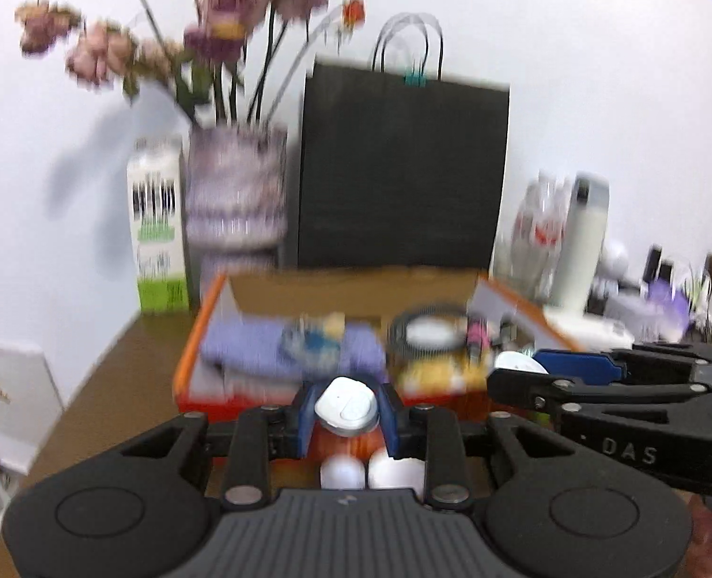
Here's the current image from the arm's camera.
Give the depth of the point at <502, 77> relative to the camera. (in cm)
47.1

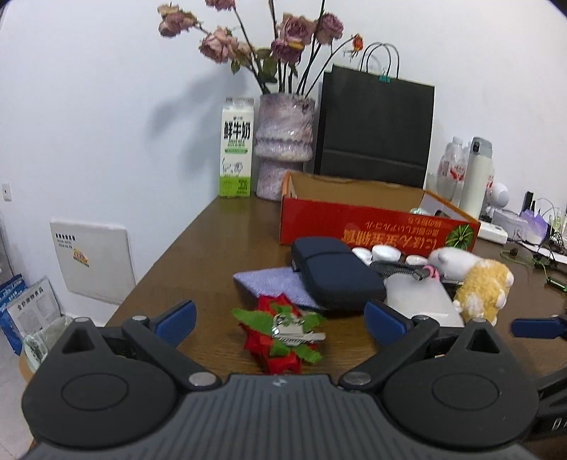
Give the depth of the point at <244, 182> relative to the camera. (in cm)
59.8

